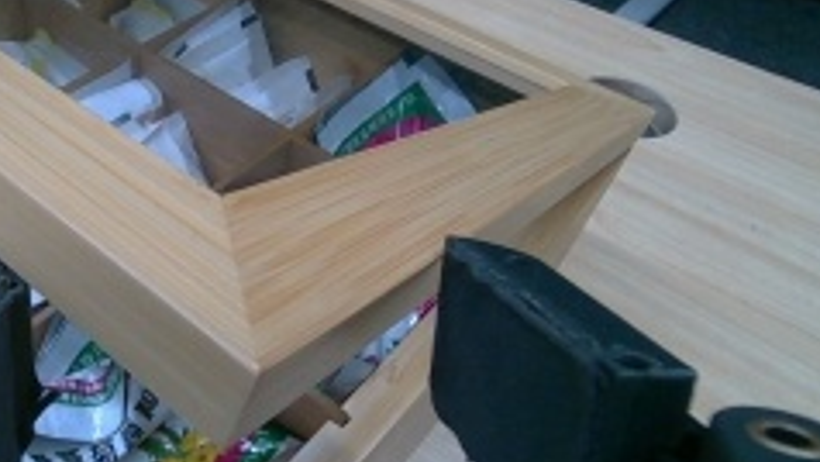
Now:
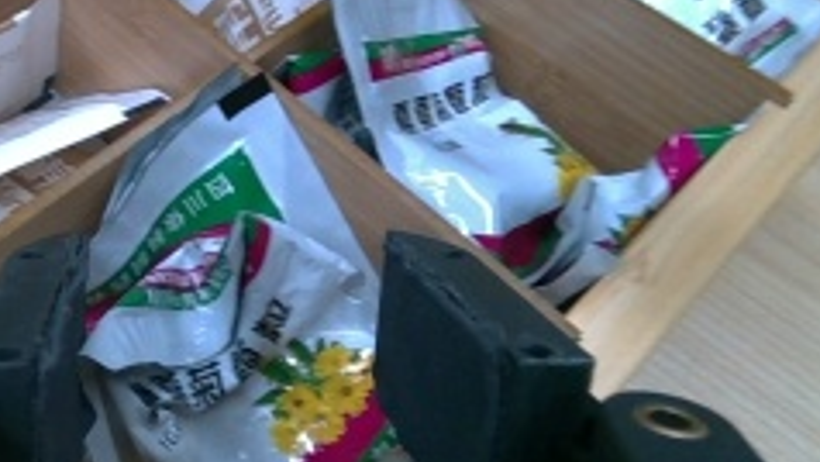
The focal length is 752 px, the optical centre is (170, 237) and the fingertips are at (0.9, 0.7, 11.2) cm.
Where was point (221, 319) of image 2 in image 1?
[114, 410]
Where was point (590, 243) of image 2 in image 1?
[360, 358]
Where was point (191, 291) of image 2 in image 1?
[93, 395]
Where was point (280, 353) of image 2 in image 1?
[154, 432]
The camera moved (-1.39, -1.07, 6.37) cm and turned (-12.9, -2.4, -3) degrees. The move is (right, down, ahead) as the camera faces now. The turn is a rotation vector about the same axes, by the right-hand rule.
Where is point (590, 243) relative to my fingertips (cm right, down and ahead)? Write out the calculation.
In image 1: (360, 358)
Lens distortion: small
With the camera's turn undone = (360, 358) rotated by (12.9, 2.4, 3) degrees = (389, 199)
Shift in x = 389 − 590 = -201 px
Pixels from centre = 389 − 170 = 219 px
Depth = (focal length × move right − pixels from centre × move ahead) ÷ shift = (752 × (-1.39) − 219 × 6.37) ÷ (-201) = (-1045.28 − 1395.03) ÷ (-201) = -2440.31 ÷ (-201) = 12.1 cm
Right of the camera = (x − centre x) × depth ÷ focal length = (590 − 170) × 12.1 ÷ 752 = 6.8 cm
Down from the camera = (y − centre y) × depth ÷ focal length = (243 − 237) × 12.1 ÷ 752 = 0.1 cm
From the fingertips = (right, down, depth) − fingertips = (6.8, 0.1, 12.1) − (0.9, 0.7, 11.2) = (5.9, -0.6, 0.9) cm
Between the fingers? no
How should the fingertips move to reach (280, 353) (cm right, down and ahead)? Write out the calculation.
In image 1: (154, 432)
Lens distortion: small
With the camera's turn undone = (154, 432) rotated by (12.9, 2.4, 3) degrees = (180, 258)
Shift in x = 180 − 280 = -100 px
Pixels from centre = 180 − 170 = 10 px
Depth = (focal length × move right − pixels from centre × move ahead) ÷ shift = (752 × (-1.39) − 10 × 6.37) ÷ (-100) = (-1045.28 − 63.7) ÷ (-100) = -1108.98 ÷ (-100) = 11.1 cm
Right of the camera = (x − centre x) × depth ÷ focal length = (280 − 170) × 11.1 ÷ 752 = 1.6 cm
Down from the camera = (y − centre y) × depth ÷ focal length = (353 − 237) × 11.1 ÷ 752 = 1.7 cm
From the fingertips = (right, down, depth) − fingertips = (1.6, 1.7, 11.1) − (0.9, 0.7, 11.2) = (0.7, 1.0, -0.1) cm
Between the fingers? yes
